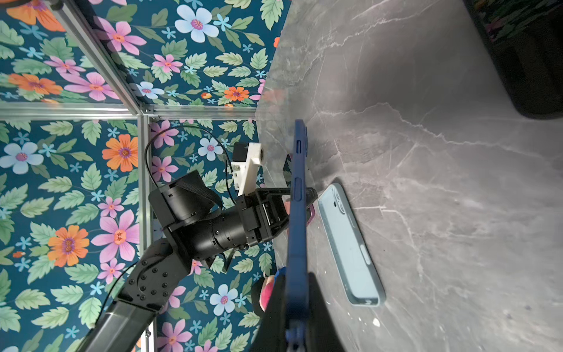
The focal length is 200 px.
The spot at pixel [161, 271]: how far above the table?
0.24 m.

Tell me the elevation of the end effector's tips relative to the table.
0.14 m.

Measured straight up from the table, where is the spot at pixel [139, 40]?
0.30 m.

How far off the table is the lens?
0.17 m.

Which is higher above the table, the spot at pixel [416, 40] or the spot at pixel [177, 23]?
The spot at pixel [177, 23].

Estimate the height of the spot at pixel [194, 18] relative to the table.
0.18 m.

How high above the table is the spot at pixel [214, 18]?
0.14 m.

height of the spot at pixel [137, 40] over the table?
0.30 m.

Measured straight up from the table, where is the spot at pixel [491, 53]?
0.00 m.

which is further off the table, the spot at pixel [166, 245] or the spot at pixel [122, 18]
The spot at pixel [122, 18].

